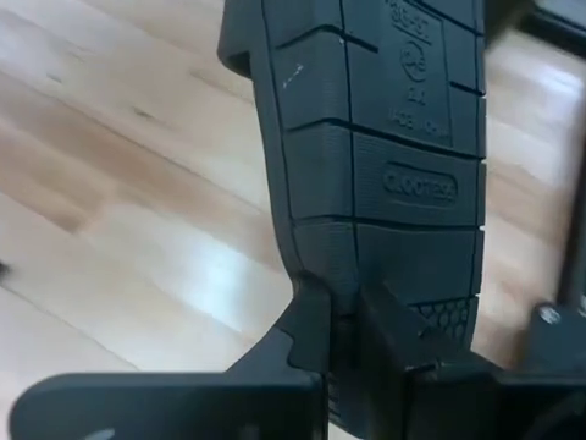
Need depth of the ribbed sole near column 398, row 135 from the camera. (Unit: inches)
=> 4.3 inches
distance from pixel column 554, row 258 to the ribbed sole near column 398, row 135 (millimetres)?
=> 238 millimetres
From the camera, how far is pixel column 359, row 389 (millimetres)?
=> 87 millimetres
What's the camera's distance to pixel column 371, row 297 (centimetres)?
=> 8.8 centimetres
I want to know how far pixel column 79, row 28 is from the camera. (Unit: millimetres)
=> 332 millimetres
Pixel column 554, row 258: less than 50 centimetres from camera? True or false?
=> true
